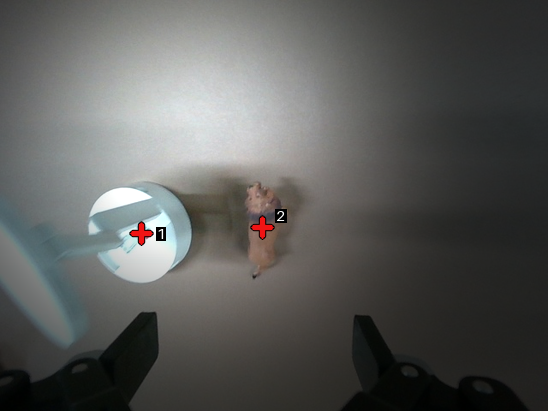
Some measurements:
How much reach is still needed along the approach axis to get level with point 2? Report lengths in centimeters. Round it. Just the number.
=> 15
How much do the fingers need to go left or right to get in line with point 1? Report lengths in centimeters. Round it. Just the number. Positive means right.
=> -15
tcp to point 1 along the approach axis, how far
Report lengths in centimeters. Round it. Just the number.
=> 24
